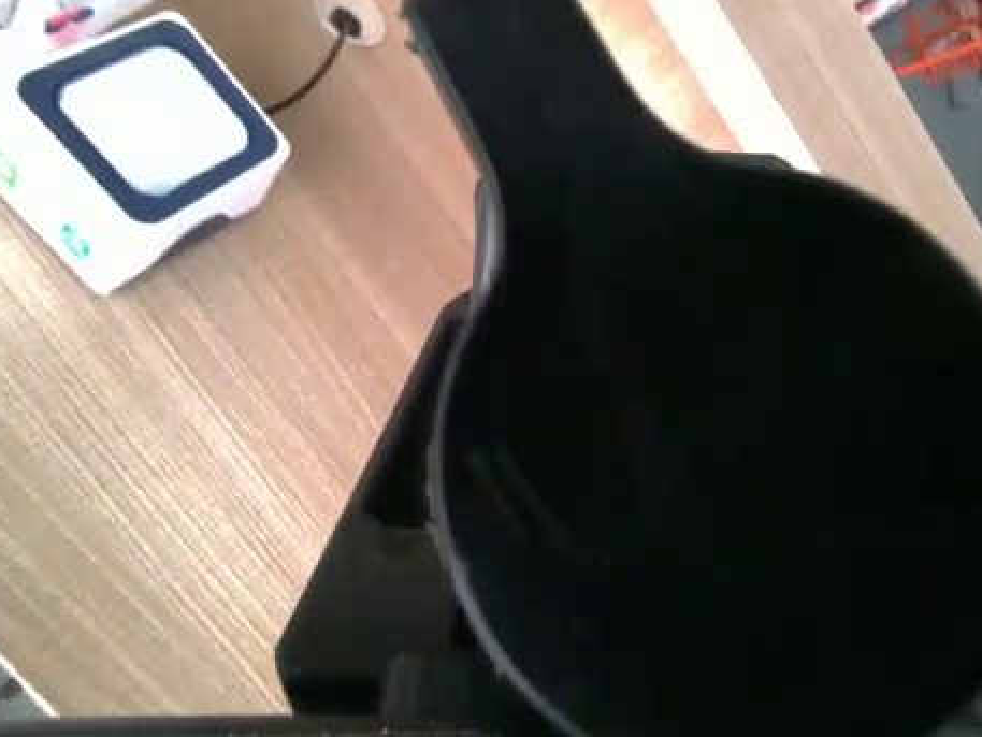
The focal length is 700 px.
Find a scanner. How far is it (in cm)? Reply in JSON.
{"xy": [134, 136], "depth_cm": 32.5}
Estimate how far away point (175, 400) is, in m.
0.36
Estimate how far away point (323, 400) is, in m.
0.40
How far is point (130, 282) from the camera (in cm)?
36.0
